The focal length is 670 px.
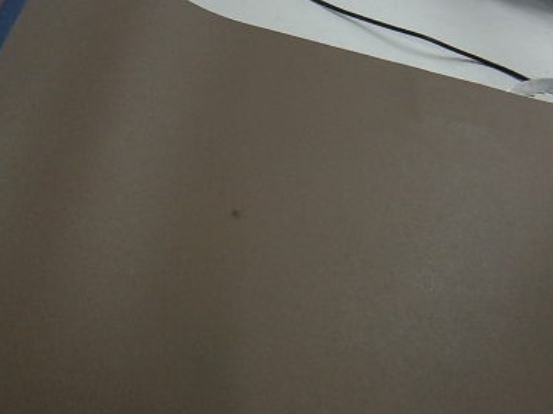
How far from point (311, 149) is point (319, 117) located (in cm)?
2.0

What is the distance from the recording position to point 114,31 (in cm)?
32.1

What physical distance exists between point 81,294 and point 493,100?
23.1 cm

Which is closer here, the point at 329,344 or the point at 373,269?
the point at 329,344

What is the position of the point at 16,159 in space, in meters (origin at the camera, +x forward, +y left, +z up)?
(0.271, 0.104, 0.019)

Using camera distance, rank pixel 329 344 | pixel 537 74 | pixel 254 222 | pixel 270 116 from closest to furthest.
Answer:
pixel 329 344
pixel 254 222
pixel 270 116
pixel 537 74

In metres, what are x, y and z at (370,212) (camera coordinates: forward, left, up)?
(0.295, -0.041, -0.003)

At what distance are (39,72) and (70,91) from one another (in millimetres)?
16

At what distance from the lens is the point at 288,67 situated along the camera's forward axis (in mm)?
333

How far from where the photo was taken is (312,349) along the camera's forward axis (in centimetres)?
25.4

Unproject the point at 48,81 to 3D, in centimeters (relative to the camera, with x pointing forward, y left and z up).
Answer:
(29.6, 10.0, 5.5)

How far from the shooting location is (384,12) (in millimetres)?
541

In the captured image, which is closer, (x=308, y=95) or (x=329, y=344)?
(x=329, y=344)

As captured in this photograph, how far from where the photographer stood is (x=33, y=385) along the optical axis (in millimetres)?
226

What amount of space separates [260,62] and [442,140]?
0.320ft

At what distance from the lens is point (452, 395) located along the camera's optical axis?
0.26 metres

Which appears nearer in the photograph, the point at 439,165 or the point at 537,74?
the point at 439,165

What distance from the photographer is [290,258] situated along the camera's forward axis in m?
0.27

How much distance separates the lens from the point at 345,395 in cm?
24.7

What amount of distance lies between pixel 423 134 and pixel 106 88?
15.1 centimetres

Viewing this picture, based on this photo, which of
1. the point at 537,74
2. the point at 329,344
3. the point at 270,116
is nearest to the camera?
the point at 329,344

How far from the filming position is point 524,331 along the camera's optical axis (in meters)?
0.28

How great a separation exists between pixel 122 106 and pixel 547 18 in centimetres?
43.8
